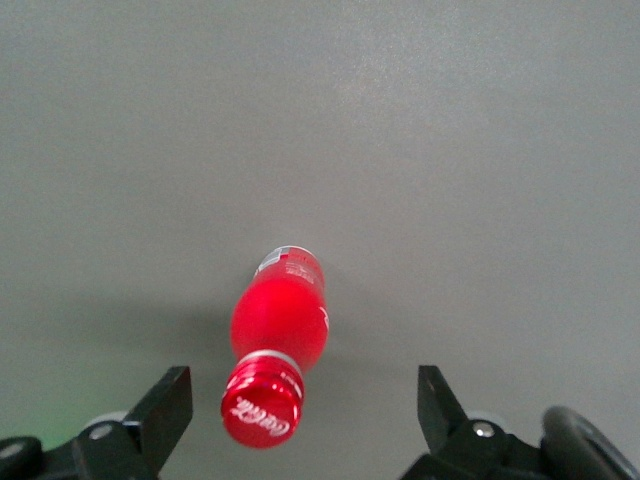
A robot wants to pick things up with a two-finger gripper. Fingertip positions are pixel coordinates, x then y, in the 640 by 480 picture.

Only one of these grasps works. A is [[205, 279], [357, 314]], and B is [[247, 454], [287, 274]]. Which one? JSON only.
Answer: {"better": "B", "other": "slips"}

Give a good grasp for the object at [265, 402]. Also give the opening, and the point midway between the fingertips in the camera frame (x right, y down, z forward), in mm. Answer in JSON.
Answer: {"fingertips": [[205, 357], [329, 377]], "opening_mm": 47, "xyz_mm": [-21, 48, 144]}

